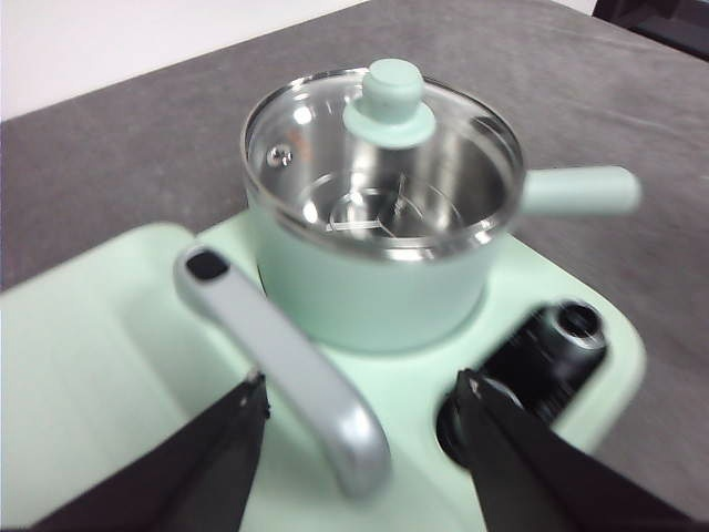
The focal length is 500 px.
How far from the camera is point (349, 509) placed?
0.207 metres

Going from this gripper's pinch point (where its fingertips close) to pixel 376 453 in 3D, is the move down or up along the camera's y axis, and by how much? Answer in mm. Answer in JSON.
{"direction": "down", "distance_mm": 46}

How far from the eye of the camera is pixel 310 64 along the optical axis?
62.2cm

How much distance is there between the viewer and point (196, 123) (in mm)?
525

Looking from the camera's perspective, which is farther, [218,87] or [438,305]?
[218,87]

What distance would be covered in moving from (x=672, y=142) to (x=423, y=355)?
45.6 centimetres

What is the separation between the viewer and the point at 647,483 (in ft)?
1.017

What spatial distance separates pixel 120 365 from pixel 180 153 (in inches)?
11.77

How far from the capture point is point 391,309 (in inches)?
10.06

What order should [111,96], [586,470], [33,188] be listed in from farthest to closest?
1. [111,96]
2. [33,188]
3. [586,470]

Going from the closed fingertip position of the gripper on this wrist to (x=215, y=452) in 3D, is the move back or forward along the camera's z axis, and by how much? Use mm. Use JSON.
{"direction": "back", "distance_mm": 44}

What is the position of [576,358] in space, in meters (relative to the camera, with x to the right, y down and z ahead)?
(0.121, 0.052, 0.287)

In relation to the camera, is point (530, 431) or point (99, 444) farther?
point (99, 444)

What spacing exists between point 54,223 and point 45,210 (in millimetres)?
20

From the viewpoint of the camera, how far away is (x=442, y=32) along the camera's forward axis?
70.9 centimetres

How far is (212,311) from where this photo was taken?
9.03 inches

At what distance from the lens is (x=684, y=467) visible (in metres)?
0.319

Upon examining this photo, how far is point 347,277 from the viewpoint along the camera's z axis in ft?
0.789

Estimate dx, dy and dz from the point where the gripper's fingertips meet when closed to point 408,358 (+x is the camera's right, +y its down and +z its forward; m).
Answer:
(0.026, 0.026, 0.157)

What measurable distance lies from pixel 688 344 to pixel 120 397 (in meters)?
0.388

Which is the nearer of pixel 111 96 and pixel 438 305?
pixel 438 305

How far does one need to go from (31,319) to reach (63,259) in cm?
15.3

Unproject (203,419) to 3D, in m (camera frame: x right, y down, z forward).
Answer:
(-0.030, 0.029, 0.096)

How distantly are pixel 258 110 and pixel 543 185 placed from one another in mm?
178

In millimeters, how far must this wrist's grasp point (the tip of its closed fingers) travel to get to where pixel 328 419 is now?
71

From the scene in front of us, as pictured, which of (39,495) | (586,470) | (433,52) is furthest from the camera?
(433,52)

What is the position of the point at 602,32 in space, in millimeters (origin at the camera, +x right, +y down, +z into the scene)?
(354, -346, 748)
